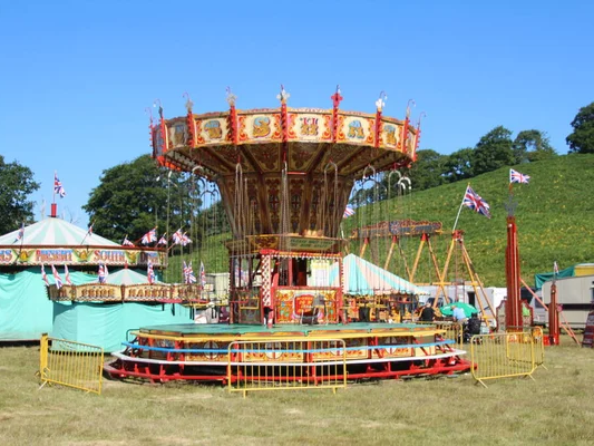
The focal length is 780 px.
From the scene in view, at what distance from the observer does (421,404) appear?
14058 mm

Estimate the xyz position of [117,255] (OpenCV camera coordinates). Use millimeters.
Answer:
(-7606, 1393, 33197)

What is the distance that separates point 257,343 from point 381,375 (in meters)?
2.89

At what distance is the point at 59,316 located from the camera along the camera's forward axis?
2728cm

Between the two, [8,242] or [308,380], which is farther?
[8,242]

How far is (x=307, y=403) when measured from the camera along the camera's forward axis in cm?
1433

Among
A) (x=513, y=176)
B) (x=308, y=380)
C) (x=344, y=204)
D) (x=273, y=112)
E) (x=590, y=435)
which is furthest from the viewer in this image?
(x=513, y=176)

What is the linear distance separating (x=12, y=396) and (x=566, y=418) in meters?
10.2

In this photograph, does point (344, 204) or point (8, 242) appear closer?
point (344, 204)

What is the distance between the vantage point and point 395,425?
1215cm

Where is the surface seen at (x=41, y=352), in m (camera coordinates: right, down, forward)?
(-5.63, 2.86, 17.29)

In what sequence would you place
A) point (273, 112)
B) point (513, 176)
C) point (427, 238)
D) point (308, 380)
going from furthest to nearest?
point (427, 238) > point (513, 176) > point (273, 112) > point (308, 380)

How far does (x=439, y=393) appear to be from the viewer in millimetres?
15607

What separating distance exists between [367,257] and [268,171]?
133 feet

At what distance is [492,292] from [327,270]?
1746 cm

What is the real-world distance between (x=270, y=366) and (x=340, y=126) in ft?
22.8

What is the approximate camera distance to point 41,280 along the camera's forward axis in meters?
32.7

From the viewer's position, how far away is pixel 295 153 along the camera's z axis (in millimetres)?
22329

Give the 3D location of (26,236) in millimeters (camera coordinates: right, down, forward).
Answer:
(-11609, 597, 33609)

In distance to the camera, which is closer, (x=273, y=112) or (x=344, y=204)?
(x=273, y=112)

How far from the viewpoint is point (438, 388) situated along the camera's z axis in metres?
16.3

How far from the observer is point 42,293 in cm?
3272

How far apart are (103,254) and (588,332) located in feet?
63.7
